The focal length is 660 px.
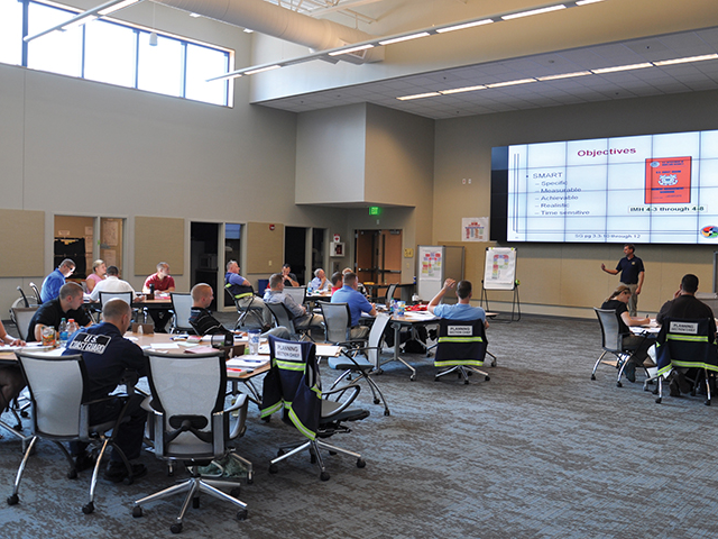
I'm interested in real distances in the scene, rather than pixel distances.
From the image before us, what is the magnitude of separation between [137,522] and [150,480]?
2.10 ft

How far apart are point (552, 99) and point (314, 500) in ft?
37.5

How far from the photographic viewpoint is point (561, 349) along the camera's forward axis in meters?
9.89

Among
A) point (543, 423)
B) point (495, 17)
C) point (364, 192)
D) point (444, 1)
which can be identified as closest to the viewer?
point (543, 423)

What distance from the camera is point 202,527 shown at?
3.56 m

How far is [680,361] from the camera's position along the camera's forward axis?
644 centimetres

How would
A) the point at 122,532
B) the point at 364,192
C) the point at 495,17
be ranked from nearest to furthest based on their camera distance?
1. the point at 122,532
2. the point at 495,17
3. the point at 364,192

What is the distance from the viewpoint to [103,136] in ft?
41.0

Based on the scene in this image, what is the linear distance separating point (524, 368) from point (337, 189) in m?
7.66

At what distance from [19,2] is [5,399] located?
910cm

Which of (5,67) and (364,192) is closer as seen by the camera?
(5,67)

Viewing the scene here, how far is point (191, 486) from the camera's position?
3.74m

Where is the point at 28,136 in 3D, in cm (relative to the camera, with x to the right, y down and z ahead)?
(-575, -232, 1157)

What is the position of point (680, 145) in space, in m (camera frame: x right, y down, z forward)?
(5.98, -2.31, 12.09)

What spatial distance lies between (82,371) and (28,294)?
9197mm

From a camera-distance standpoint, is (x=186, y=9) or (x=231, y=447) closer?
(x=231, y=447)

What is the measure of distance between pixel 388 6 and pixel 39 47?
6231 millimetres

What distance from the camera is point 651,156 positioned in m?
12.4

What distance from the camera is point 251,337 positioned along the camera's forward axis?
507 cm

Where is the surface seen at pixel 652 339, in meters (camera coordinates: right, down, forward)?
(3.23, 0.77, 7.15)

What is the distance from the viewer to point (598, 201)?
42.9 ft

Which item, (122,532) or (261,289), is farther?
(261,289)

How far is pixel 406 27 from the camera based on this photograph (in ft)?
37.6
